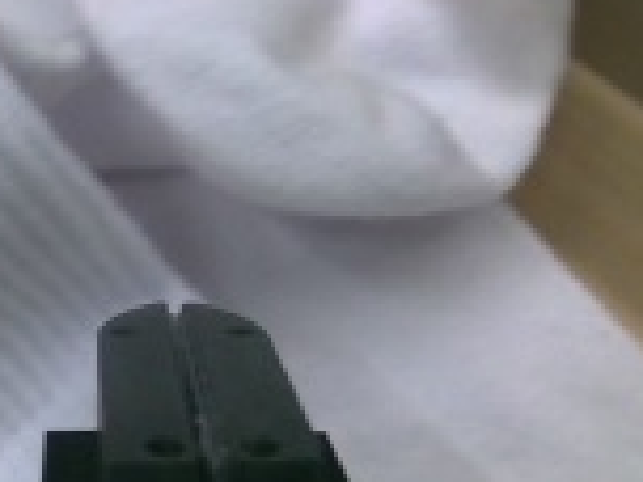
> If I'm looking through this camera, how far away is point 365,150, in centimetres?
11.3 cm
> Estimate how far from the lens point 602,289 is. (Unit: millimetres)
149 mm
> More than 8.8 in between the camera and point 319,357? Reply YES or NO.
NO
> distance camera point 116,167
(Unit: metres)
0.139 m
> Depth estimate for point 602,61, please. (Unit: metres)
0.170 m
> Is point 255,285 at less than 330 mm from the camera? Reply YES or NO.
YES
